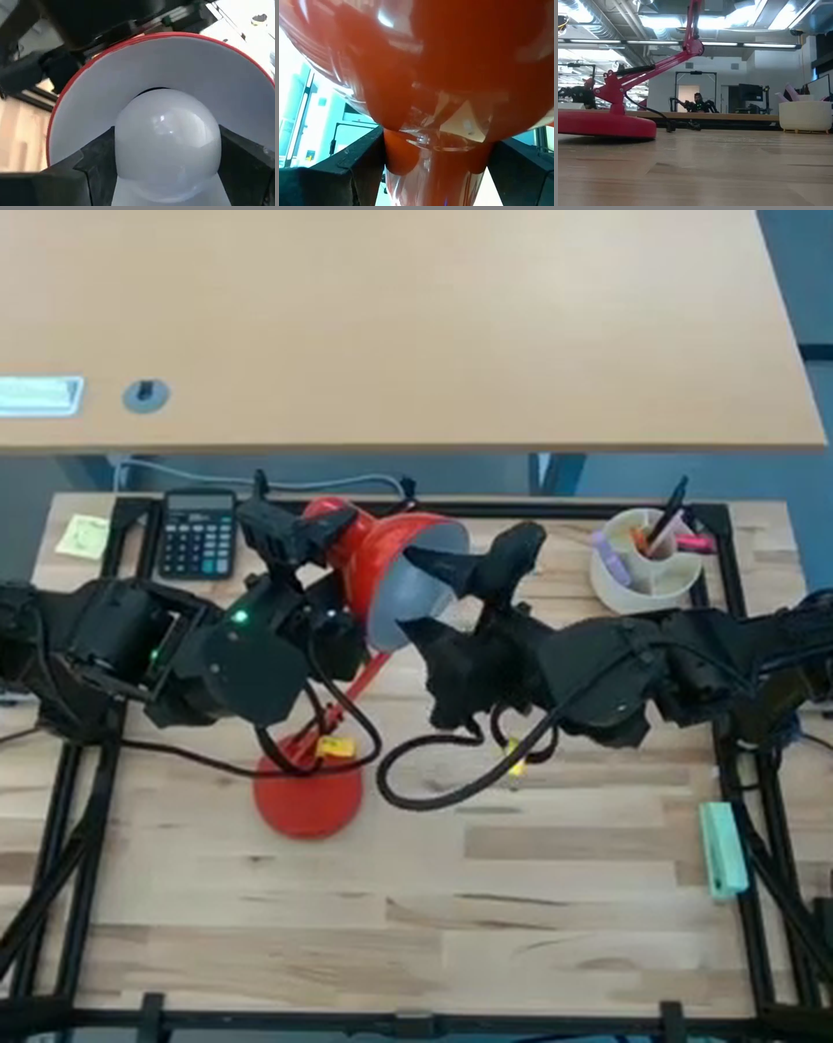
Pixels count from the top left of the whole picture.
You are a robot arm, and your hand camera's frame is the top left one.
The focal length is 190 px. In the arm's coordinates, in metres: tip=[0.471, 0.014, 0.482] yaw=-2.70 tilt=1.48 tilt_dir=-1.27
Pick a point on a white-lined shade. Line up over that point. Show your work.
White-lined shade: pixel (165, 74)
Spot straight below the gripper: (165, 134)
Error right in the picture ~ -0.029 m
Error up in the picture ~ 0.006 m
Picture right, in the arm's axes = (cos(yaw), sin(yaw)) = (cos(-2.70), sin(-2.70)) = (-0.904, -0.427)
Picture up, in the arm's axes = (-sin(yaw), cos(yaw)) = (0.427, -0.904)
Move = error right * picture right + error up * picture up = -0.029 * (-0.904, -0.427) + 0.006 * (0.427, -0.904) = (0.029, 0.007) m
Goal = tip + move = (0.471, 0.014) + (0.029, 0.007) = (0.500, 0.021) m
Distance to move = sqrt(0.029**2 + 0.007**2) = 0.030 m
Lined up before moving (within 0.02 m)? 0.030 >= 0.02, so no
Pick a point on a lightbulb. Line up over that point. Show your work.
Lightbulb: pixel (167, 142)
Spot straight below the gripper: (165, 134)
Error right in the picture ~ -0.017 m
Error up in the picture ~ -0.027 m
Picture right, in the arm's axes = (cos(yaw), sin(yaw)) = (cos(-2.70), sin(-2.70)) = (-0.904, -0.427)
Picture up, in the arm's axes = (-sin(yaw), cos(yaw)) = (0.427, -0.904)
Move = error right * picture right + error up * picture up = -0.017 * (-0.904, -0.427) + (-0.027) * (0.427, -0.904) = (0.004, 0.032) m
Goal = tip + move = (0.471, 0.014) + (0.004, 0.032) = (0.475, 0.046) m
Distance to move = sqrt(0.004**2 + 0.032**2) = 0.032 m
Lined up before moving (within 0.02 m)? 0.032 >= 0.02, so no
